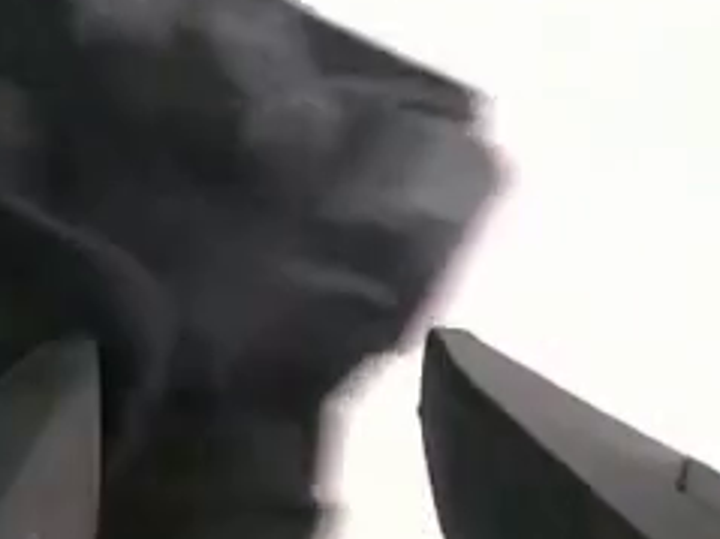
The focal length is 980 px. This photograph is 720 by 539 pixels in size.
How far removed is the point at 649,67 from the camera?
0.796 feet

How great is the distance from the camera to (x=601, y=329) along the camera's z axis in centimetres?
22.7

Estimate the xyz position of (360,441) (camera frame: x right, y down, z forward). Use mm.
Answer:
(-1, 32, 191)

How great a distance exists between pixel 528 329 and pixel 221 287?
0.084 metres

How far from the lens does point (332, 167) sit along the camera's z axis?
16.2 cm

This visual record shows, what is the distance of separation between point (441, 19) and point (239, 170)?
7.5 cm

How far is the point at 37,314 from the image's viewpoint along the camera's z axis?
137mm

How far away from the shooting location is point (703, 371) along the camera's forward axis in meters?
0.242

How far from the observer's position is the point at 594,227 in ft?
0.752

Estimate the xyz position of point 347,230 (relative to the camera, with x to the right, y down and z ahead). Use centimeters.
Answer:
(-0.3, -0.7, 16.4)

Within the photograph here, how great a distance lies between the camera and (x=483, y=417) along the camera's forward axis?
0.298ft

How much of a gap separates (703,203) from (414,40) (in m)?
0.087

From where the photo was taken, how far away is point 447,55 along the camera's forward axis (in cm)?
20.9

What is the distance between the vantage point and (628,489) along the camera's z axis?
0.248 feet

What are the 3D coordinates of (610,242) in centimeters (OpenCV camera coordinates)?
(5.3, -0.6, 23.1)

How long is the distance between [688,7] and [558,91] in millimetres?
49
